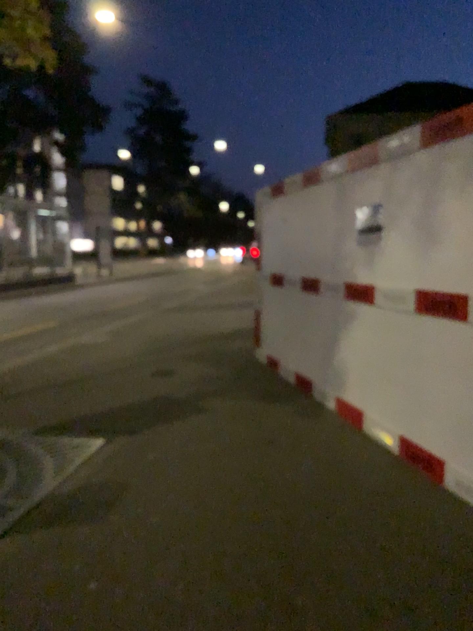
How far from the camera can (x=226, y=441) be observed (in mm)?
3891

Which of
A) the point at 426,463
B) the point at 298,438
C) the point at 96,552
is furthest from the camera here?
the point at 298,438

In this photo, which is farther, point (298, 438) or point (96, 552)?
point (298, 438)

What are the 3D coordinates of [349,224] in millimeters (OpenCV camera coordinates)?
(896, -660, 4203)

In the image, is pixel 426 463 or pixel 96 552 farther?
pixel 426 463

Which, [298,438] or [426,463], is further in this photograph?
[298,438]

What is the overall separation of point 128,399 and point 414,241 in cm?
295

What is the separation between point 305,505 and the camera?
9.46ft

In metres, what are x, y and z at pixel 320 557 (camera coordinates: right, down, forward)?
(0.38, 1.11, 2.39)

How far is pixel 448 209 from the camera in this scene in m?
3.01

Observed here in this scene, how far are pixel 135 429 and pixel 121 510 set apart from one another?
1.32 metres

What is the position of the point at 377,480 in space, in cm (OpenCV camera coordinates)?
(83, 101, 316)

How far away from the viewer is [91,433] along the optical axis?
13.4 feet

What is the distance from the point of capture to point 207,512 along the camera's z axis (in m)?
2.83

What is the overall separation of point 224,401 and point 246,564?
2.57 meters

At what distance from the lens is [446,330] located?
10.2ft

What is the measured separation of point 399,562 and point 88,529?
4.87 ft

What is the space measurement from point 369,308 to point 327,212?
3.51 ft

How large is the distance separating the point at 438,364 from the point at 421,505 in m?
0.81

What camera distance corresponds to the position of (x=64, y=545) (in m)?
2.54

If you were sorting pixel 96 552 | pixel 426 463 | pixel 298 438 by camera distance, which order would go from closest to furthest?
pixel 96 552, pixel 426 463, pixel 298 438

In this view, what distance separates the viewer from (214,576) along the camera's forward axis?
227cm

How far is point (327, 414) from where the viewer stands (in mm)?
4562
